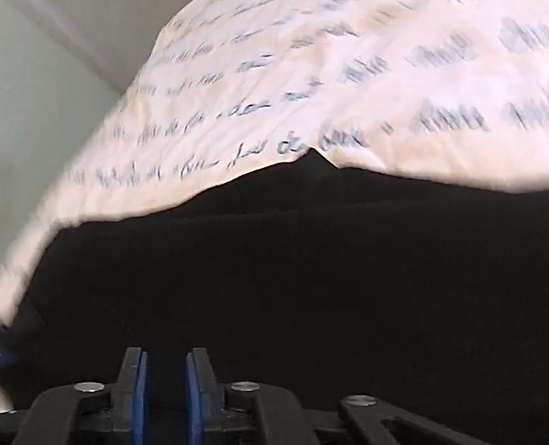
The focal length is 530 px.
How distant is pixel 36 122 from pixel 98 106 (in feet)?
0.459

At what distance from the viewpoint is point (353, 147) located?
32.5 centimetres

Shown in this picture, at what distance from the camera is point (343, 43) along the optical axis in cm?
41.6

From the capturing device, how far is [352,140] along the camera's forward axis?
330mm

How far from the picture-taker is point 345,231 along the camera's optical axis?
0.862 feet

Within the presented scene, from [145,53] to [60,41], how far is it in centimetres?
21.3

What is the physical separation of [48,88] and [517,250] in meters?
0.959

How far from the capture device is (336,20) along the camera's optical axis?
1.473ft

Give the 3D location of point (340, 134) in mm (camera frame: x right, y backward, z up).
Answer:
(43, -341, 56)

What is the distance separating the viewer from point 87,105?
3.311ft

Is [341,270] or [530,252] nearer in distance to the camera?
[530,252]

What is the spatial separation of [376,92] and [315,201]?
0.333ft

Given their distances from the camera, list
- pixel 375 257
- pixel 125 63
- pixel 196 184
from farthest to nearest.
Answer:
pixel 125 63
pixel 196 184
pixel 375 257

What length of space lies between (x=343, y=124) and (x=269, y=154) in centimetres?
6.1

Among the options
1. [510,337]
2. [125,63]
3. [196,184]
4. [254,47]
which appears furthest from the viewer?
[125,63]

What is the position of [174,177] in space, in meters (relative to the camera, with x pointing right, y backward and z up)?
(-0.085, -0.454, 0.039)

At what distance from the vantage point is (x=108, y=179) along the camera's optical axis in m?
0.540

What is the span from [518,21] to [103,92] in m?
0.907

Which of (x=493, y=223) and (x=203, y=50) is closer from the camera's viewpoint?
(x=493, y=223)

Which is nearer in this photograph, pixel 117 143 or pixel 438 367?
pixel 438 367

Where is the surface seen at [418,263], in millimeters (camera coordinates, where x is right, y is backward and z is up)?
(64, -231, -18)

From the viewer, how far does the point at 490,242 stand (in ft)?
0.686

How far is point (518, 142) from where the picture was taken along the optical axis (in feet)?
0.800
